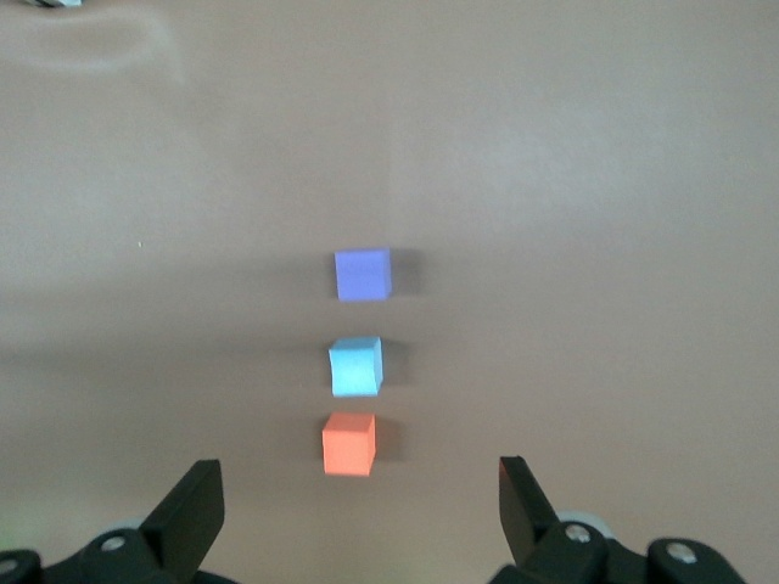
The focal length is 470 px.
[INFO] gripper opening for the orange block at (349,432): 6.9 cm
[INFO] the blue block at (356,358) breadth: 6.8 cm
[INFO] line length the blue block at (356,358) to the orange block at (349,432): 10.7 cm
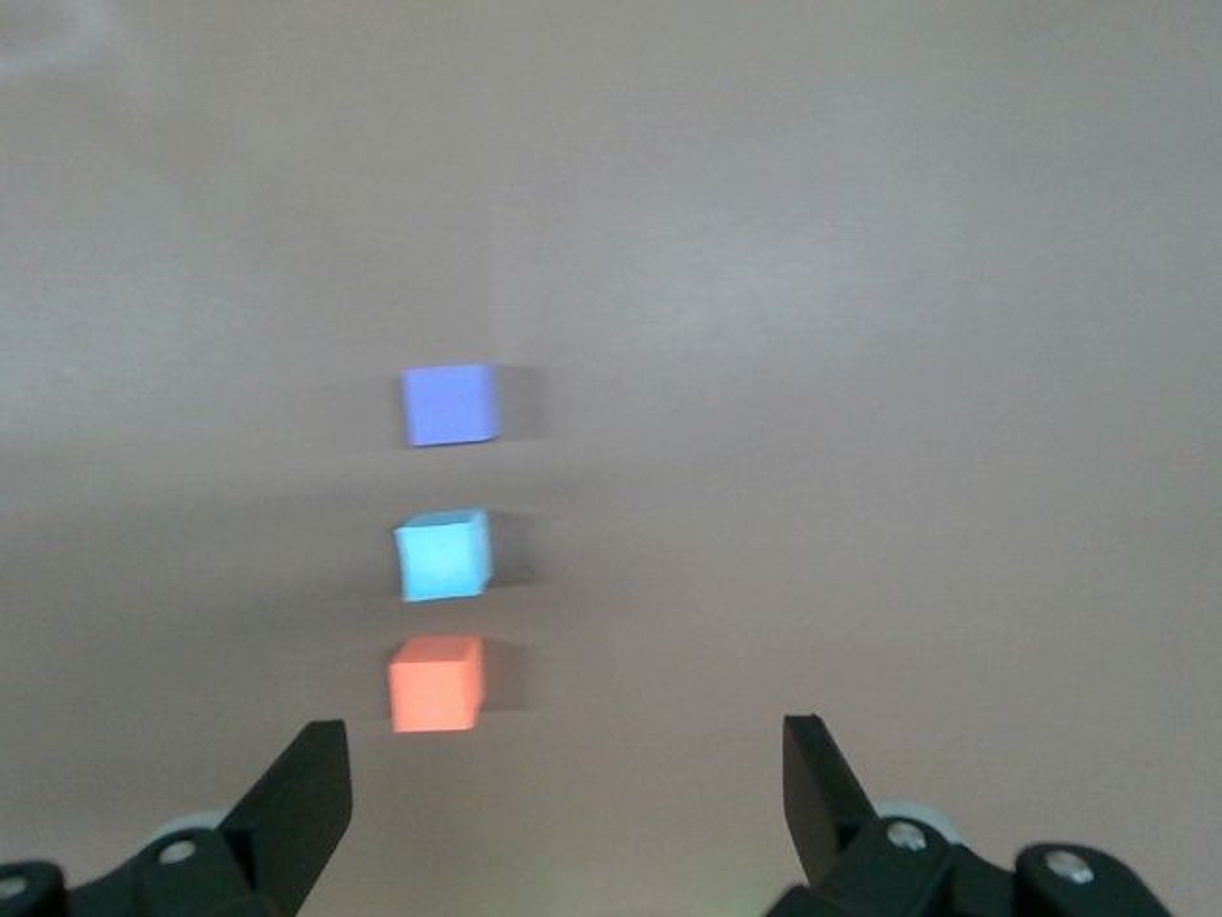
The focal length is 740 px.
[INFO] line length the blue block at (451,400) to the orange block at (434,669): 22.3 cm
